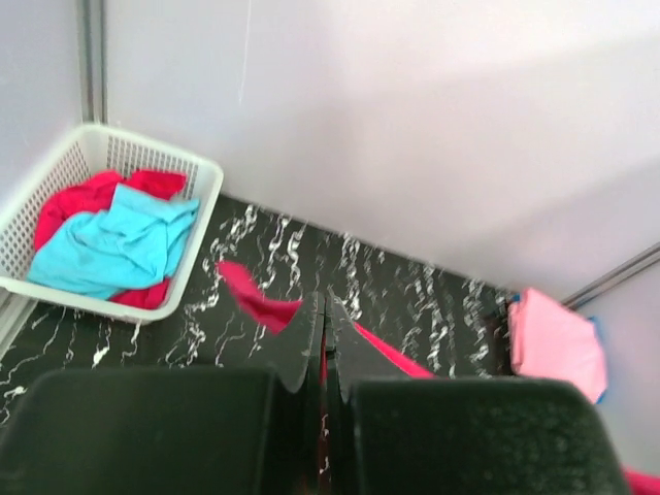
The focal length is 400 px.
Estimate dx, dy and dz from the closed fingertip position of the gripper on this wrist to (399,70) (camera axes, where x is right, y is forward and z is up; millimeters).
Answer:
(111, 489, 308)

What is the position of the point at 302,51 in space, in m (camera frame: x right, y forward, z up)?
(-0.045, 0.623, 0.312)

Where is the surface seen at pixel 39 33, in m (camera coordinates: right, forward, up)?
(-0.368, 0.503, 0.275)

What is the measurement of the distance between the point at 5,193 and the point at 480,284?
0.985 metres

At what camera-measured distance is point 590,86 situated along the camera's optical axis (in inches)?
25.11

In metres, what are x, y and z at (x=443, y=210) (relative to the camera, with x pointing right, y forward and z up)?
(0.244, 0.871, 0.088)

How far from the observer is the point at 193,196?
0.786m

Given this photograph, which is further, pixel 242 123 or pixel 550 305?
pixel 550 305

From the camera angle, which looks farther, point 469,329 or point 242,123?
point 469,329

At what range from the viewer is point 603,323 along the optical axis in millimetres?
993

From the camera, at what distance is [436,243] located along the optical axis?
37.57 inches

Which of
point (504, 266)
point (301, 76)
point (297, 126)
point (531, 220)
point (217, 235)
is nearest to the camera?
point (301, 76)

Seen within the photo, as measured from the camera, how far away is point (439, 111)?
2.260 feet

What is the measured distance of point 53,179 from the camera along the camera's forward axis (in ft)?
2.083

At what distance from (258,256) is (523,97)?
1.823 ft

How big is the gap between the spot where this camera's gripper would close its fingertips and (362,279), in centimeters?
74.3

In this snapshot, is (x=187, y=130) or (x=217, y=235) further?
(x=217, y=235)

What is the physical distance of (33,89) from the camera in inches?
20.83

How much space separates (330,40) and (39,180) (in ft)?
1.612

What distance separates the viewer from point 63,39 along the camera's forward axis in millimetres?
561

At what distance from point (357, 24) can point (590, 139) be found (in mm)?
463

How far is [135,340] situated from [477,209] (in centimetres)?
70.3

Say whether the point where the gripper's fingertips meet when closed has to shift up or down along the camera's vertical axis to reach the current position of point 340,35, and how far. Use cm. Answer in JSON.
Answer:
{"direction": "up", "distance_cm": 34.5}

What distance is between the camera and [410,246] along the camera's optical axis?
3.183ft

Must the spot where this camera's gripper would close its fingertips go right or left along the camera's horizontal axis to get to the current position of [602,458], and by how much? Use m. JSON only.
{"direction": "right", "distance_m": 0.022}

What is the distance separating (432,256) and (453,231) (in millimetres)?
98

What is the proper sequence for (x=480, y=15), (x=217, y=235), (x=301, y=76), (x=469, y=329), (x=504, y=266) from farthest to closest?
1. (x=504, y=266)
2. (x=469, y=329)
3. (x=217, y=235)
4. (x=301, y=76)
5. (x=480, y=15)
